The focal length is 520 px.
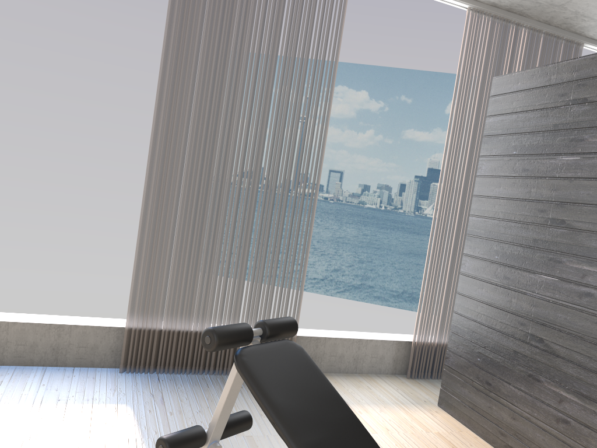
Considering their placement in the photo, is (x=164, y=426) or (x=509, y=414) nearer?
(x=164, y=426)

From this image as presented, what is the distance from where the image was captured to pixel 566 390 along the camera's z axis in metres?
2.49

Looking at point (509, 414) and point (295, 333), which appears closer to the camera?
point (295, 333)

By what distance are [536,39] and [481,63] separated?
54cm

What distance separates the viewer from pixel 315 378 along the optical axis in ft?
6.02

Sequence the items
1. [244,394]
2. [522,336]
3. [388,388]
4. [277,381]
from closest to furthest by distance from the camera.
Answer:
1. [277,381]
2. [522,336]
3. [244,394]
4. [388,388]

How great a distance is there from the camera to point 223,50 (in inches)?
124

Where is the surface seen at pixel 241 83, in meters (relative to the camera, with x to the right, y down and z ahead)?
(-0.35, -0.87, 3.20)

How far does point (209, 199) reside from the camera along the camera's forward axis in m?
3.24

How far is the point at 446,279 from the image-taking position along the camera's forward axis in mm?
3923

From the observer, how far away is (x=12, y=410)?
2492 millimetres

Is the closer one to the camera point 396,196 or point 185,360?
point 185,360

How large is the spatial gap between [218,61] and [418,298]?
30.5 meters

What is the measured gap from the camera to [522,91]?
302 cm

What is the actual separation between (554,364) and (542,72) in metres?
1.58

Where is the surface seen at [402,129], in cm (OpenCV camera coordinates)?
(642, -584, 3187)

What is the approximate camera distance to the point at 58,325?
10.1 ft

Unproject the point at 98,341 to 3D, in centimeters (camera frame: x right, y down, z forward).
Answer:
(-122, 72, 315)

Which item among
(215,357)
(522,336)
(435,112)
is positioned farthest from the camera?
(435,112)

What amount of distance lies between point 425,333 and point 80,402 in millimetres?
2391

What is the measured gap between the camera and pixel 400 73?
31789 mm

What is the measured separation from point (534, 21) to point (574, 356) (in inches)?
101

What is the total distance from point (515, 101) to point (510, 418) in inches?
70.7
